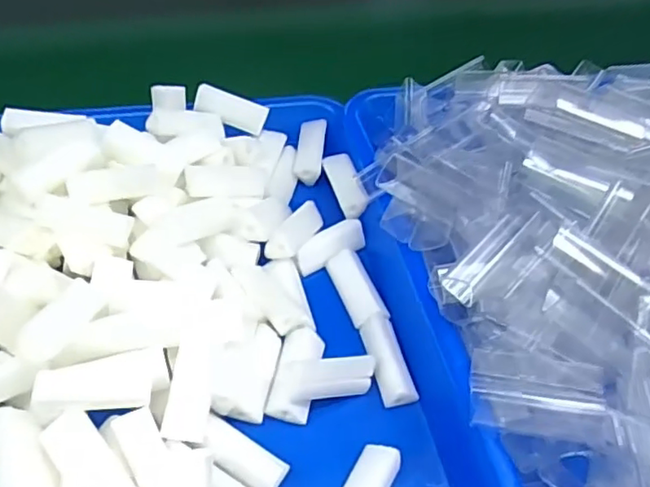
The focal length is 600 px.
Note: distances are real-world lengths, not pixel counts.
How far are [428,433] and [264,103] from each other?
9.18 inches

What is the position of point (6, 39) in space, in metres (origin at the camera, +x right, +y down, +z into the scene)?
(-0.697, -0.447, 1.325)

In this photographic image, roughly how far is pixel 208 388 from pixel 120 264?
0.272 ft

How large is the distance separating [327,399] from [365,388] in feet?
0.064

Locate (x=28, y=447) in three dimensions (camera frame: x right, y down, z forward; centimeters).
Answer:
(-11.8, 8.1, 24.0)

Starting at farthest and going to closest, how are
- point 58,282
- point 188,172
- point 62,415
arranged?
point 188,172
point 58,282
point 62,415

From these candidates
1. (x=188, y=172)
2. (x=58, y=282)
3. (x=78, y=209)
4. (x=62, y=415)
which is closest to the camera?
(x=62, y=415)

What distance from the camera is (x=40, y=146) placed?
32.5 centimetres

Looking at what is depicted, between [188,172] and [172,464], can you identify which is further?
[188,172]

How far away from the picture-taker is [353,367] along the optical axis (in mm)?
305

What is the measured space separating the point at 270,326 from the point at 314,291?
47 mm

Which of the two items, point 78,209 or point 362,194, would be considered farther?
point 362,194

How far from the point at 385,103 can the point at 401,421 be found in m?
0.215

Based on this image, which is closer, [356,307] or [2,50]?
[356,307]

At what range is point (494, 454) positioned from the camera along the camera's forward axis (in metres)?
0.263

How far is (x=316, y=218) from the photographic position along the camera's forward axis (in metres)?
0.361

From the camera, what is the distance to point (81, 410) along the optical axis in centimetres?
25.1

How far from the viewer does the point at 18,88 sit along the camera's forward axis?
54.86 inches

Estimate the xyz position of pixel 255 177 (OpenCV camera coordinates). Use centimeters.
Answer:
(-4.2, -4.0, 36.5)

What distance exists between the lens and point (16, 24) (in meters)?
1.329

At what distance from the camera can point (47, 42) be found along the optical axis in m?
1.395

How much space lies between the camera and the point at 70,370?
25.5cm

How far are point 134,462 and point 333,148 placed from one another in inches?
9.11
